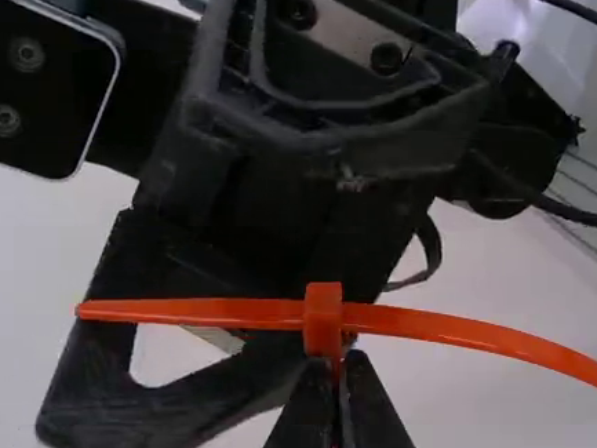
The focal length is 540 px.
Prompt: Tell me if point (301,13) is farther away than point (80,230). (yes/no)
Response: no

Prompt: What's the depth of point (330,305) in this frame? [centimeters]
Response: 8.5 centimetres

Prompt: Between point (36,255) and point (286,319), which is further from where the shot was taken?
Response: point (36,255)

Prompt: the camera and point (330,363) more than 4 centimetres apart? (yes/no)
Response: yes

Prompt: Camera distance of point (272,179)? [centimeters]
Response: 13.9 centimetres

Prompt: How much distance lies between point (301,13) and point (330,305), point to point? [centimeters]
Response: 6.9 centimetres

